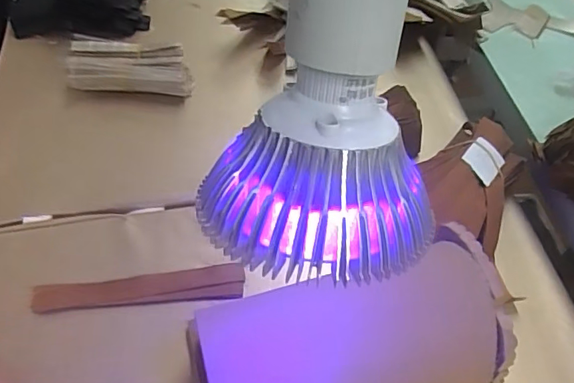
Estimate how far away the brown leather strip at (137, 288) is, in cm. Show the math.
Endpoints: (30, 297), (244, 279)
Physical size ≈ 18.2 cm
Apparent size = √((244 − 30)² + (297 − 279)²) = 215 px
Focal length ≈ 510 px
Depth = focal length × physical size / apparent size = 510 × 18.2 / 215 = 43.2 cm
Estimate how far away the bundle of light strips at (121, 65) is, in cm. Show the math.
Endpoints: (65, 64), (190, 71)
Physical size ≈ 14.0 cm
Apparent size = √((190 − 65)² + (71 − 64)²) = 125 px
Depth = focal length × physical size / apparent size = 510 × 14.0 / 125 = 57.1 cm
